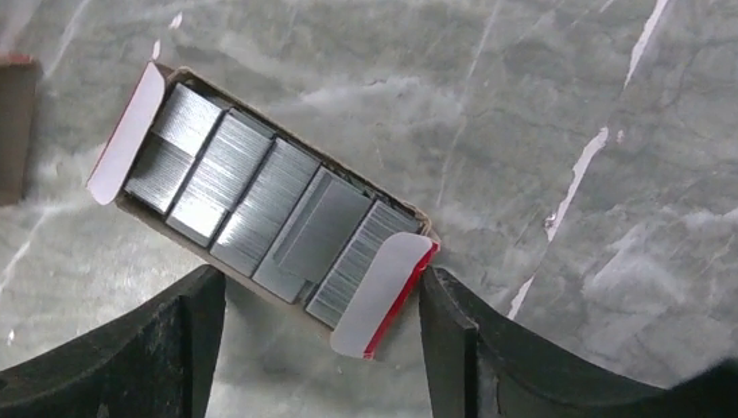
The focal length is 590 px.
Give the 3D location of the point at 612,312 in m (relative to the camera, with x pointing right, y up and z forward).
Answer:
(0.063, -0.027, 0.154)

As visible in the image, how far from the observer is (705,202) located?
14.9 centimetres

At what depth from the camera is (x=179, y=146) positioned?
14.2 cm

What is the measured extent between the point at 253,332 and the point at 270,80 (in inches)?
2.64

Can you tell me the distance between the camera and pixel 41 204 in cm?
15.3

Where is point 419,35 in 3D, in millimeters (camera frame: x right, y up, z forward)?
(12, 42, 144)

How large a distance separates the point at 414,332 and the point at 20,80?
120mm

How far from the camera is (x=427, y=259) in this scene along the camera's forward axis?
144 mm

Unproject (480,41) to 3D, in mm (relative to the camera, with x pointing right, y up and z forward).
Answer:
(27, 41, 144)

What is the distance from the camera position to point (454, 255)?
0.153 metres

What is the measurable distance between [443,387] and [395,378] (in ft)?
0.150

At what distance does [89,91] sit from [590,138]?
0.128 meters

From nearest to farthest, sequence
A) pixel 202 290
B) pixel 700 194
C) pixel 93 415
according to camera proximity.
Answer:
1. pixel 93 415
2. pixel 202 290
3. pixel 700 194

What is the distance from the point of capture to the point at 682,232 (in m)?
0.151

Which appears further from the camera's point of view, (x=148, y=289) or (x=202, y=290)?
(x=148, y=289)

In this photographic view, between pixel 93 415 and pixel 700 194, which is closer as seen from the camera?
pixel 93 415

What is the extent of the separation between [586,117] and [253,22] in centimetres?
8.6

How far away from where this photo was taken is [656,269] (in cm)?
15.2

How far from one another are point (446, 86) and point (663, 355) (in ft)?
0.297

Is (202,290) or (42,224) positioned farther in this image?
(42,224)

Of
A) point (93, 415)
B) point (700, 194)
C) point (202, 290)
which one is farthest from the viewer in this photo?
point (700, 194)

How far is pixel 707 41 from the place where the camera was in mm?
143

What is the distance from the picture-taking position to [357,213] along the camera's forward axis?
14.5 cm
